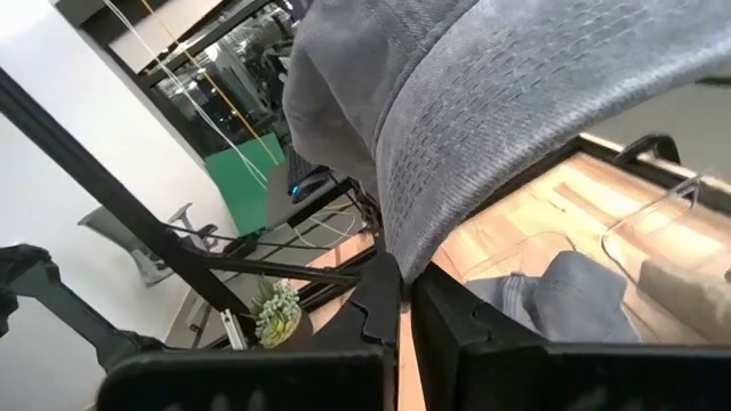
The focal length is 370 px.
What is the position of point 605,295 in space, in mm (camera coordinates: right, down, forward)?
(215, 81, 334)

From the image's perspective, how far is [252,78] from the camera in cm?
342.6

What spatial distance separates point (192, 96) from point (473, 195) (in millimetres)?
3908

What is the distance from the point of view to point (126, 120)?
10.268 feet

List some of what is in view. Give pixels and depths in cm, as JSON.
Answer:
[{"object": "hat", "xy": [402, 257], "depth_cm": 9.7}]

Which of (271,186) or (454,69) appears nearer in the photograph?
(454,69)

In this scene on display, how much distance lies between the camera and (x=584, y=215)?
0.564 m

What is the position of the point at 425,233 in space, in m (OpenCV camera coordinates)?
(0.013, 0.007, 0.089)

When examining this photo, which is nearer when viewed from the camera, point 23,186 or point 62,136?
point 62,136

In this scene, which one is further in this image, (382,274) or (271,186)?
(271,186)

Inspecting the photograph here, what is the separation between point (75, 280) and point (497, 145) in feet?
10.369

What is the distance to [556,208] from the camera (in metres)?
0.607

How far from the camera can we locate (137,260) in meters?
2.741

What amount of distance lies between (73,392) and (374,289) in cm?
307.5

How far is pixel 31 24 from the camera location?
2.774 meters

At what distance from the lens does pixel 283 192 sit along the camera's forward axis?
4.090 feet

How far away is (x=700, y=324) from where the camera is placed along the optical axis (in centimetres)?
30.3

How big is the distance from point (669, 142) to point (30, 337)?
3088mm
